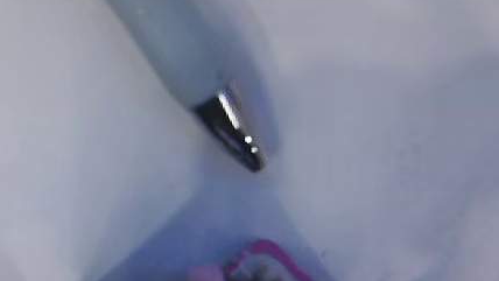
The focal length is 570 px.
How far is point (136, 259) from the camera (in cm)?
11.9
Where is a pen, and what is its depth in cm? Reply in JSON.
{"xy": [182, 46], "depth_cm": 8.8}
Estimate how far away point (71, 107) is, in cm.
10.4
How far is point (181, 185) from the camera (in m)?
0.110
